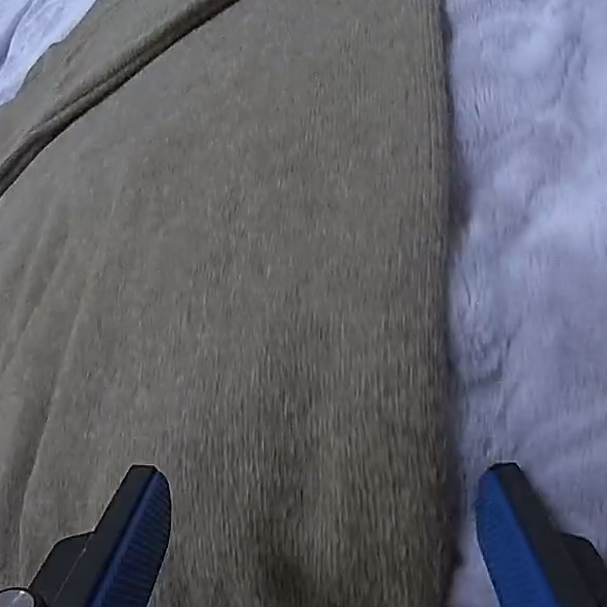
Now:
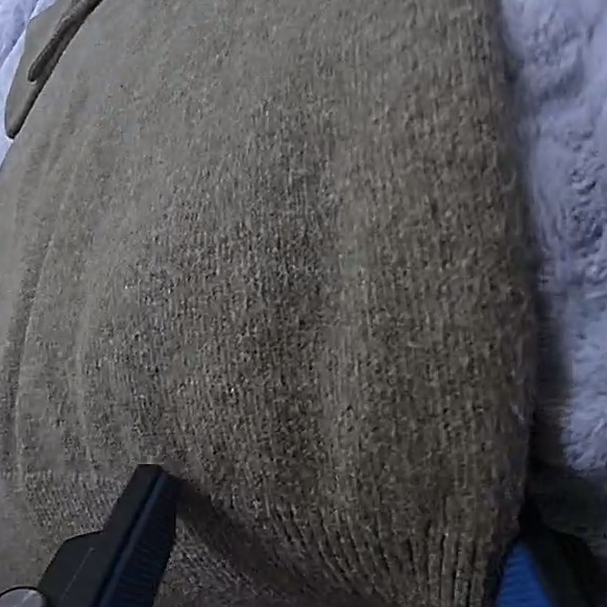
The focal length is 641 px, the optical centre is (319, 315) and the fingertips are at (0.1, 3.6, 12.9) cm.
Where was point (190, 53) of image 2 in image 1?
[187, 257]
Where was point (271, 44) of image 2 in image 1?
[267, 286]
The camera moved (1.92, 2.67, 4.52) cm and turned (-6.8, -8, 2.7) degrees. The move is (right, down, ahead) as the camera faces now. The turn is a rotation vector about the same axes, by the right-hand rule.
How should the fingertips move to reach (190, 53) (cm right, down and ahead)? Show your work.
Match in image 1: (187, 257)
Lens distortion: too large to triangulate
Depth by eye ≈ 16.3 cm
Right of the camera ≈ -3.5 cm
Down from the camera ≈ -7.2 cm
From the fingertips = (right, down, depth) - fingertips = (-3.5, -7.2, 16.3) - (0.1, 3.6, 12.9) = (-3.6, -10.8, 3.4) cm
Would the fingertips close on that exact spot? no
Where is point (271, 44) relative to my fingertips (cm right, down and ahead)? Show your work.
Match in image 1: (267, 286)
Lens distortion: too large to triangulate
Depth by eye ≈ 12.5 cm
Right of the camera ≈ -1.0 cm
Down from the camera ≈ -5.7 cm
From the fingertips = (right, down, depth) - fingertips = (-1.0, -5.7, 12.5) - (0.1, 3.6, 12.9) = (-1.1, -9.3, -0.4) cm
Would the fingertips close on that exact spot? no
